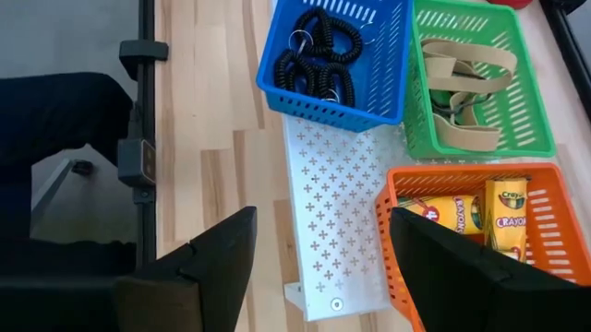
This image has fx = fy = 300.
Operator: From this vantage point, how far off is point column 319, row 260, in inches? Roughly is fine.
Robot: 9
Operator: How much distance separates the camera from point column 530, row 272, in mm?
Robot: 61
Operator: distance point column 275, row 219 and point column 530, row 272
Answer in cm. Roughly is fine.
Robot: 33
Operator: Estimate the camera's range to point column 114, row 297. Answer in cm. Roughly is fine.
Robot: 4
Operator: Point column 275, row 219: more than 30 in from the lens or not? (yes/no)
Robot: No.
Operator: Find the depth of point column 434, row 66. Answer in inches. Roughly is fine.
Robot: 10
